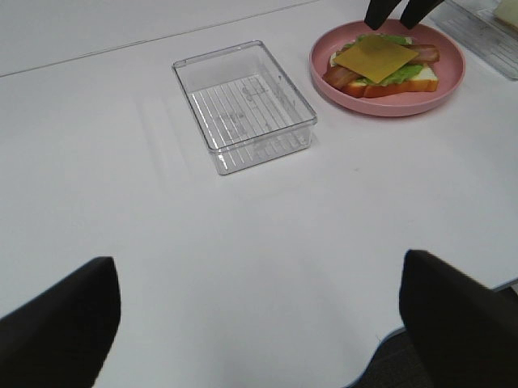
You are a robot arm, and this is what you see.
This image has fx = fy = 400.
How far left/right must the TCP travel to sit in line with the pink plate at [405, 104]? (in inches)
Best guess: 7.5 inches to the right.
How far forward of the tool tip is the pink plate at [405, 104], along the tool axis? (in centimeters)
Approx. 39.7 centimeters.
